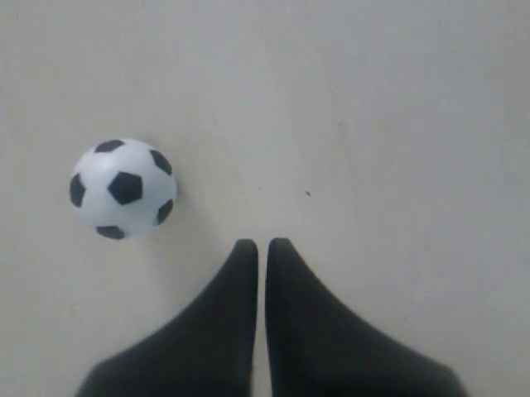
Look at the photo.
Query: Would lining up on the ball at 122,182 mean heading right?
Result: No
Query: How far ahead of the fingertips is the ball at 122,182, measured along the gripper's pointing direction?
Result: About 0.8 in
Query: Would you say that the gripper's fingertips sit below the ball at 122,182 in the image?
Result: Yes
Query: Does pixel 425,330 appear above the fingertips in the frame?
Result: No
